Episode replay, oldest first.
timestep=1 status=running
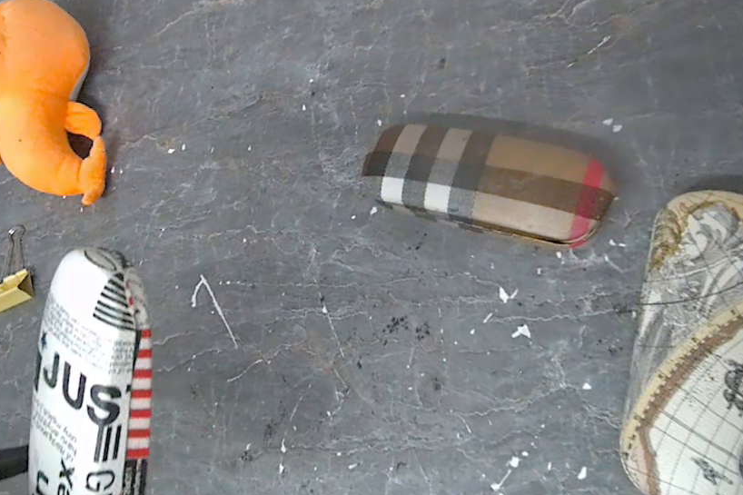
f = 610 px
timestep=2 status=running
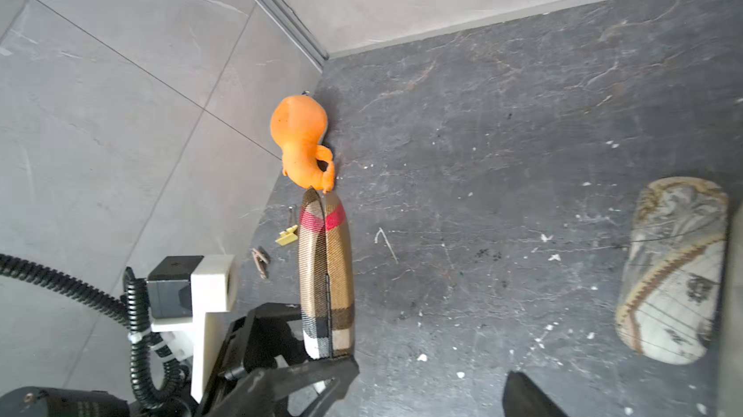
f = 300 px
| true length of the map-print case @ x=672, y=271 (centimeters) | 15.9 |
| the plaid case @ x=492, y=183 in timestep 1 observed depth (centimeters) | 38.6 |
